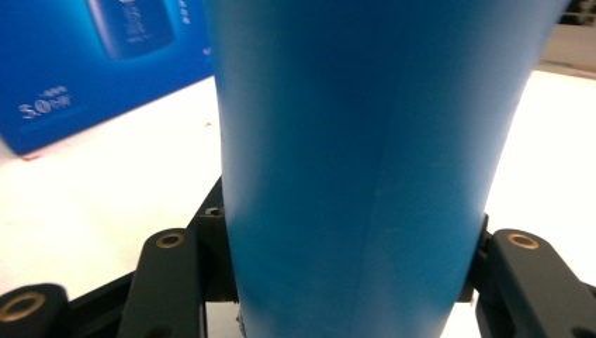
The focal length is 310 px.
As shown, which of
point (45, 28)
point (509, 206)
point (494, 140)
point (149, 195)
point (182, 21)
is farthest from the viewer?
point (182, 21)

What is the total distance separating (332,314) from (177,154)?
0.199 meters

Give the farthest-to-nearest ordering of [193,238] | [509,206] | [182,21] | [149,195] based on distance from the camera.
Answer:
[182,21], [149,195], [509,206], [193,238]

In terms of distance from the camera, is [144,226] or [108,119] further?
[108,119]

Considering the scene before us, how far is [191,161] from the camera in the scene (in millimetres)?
223

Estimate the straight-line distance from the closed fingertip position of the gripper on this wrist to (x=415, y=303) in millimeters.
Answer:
56

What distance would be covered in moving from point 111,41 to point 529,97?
37.1 cm

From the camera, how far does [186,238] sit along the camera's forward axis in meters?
0.075

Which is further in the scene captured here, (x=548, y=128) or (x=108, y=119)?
(x=108, y=119)

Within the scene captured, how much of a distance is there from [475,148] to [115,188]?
8.55 inches

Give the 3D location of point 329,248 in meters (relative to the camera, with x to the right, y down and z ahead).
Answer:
(0.006, 0.014, 0.055)

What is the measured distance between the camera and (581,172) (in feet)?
0.641

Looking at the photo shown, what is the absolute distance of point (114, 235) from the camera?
0.172 m

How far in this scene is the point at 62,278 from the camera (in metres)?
0.152

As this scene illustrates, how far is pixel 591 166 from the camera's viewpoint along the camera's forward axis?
0.199 meters

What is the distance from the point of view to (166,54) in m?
0.297

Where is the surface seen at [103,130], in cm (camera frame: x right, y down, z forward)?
(-16.9, -3.3, 26.5)

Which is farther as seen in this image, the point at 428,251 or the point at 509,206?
the point at 509,206

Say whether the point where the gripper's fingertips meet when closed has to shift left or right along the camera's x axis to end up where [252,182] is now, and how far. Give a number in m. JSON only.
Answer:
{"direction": "left", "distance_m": 0.017}

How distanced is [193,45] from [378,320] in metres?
0.323

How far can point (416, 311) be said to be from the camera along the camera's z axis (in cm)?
6.6

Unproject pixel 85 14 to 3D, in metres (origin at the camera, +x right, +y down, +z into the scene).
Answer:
(-0.165, -0.119, 0.236)

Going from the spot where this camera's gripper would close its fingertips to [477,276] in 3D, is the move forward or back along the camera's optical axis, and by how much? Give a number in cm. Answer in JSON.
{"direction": "back", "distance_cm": 3.6}

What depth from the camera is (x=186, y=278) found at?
0.061 meters

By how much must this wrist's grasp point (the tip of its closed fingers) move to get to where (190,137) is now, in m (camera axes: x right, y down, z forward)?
(-0.096, -0.032, 0.138)

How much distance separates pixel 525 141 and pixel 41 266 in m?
0.317

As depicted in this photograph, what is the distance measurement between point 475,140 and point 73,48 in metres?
0.294
